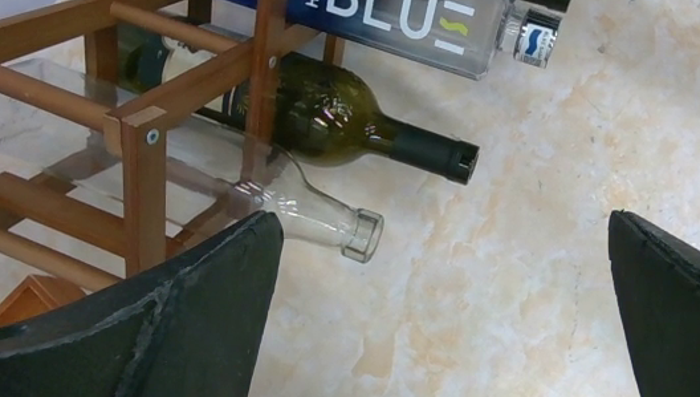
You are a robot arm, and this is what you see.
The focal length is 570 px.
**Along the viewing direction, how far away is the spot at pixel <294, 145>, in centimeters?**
Looks like 41.1cm.

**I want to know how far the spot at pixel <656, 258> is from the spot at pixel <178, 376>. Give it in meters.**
I'd say 0.092m.

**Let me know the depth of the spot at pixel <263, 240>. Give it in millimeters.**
Around 141mm.

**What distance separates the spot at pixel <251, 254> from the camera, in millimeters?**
The spot at pixel <251, 254> sits about 132mm away.

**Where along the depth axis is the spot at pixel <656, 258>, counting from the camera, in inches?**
Depth: 4.3in.

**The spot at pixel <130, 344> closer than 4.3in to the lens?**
yes

